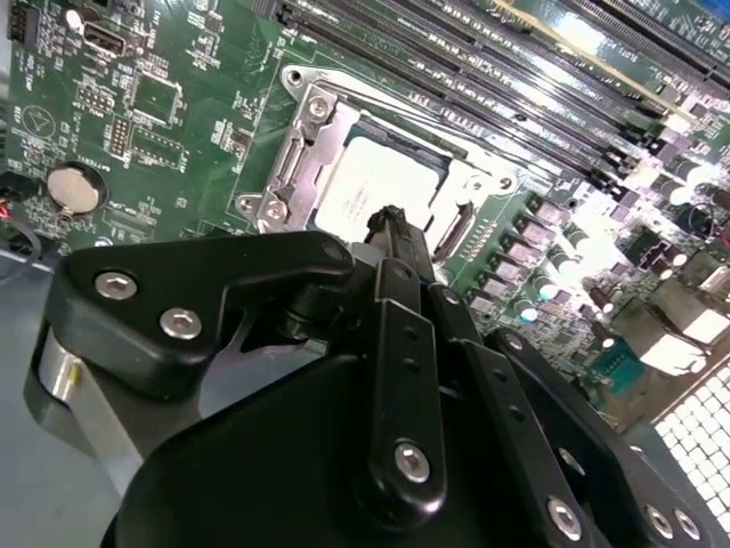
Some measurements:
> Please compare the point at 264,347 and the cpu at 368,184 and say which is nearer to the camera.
point at 264,347
